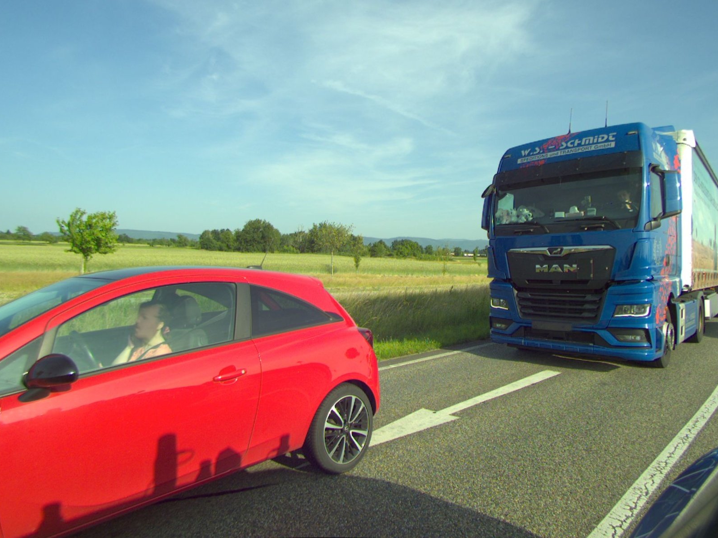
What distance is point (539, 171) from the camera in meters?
7.45

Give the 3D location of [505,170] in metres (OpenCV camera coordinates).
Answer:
(2.55, -1.67, 8.04)

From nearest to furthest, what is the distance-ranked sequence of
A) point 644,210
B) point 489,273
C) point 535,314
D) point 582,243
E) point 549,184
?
1. point 644,210
2. point 582,243
3. point 535,314
4. point 489,273
5. point 549,184

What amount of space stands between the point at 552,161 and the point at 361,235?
42296 millimetres

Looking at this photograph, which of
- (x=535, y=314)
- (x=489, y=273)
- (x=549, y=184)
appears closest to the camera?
(x=535, y=314)

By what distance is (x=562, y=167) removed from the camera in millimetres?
7347

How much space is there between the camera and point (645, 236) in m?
6.50

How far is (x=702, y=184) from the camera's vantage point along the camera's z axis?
9.03 meters

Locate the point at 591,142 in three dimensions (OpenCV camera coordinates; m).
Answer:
(3.57, -1.88, 7.14)

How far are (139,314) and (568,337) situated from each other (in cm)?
624

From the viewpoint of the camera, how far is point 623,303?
6691 mm

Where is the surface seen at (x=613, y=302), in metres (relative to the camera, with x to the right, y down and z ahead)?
(3.64, 0.47, 6.71)

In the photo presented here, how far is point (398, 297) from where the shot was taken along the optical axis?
1842 centimetres

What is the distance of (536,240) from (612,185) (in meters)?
2.39

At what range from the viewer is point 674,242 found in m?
7.49

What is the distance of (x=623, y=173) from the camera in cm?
683

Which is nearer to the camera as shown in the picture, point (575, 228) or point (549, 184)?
point (575, 228)

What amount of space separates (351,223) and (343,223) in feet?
2.05

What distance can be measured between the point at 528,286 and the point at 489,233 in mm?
1091

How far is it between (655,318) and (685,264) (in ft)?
8.89

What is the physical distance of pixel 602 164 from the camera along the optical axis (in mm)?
6921

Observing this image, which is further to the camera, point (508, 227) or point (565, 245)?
point (508, 227)

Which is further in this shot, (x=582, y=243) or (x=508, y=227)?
(x=508, y=227)
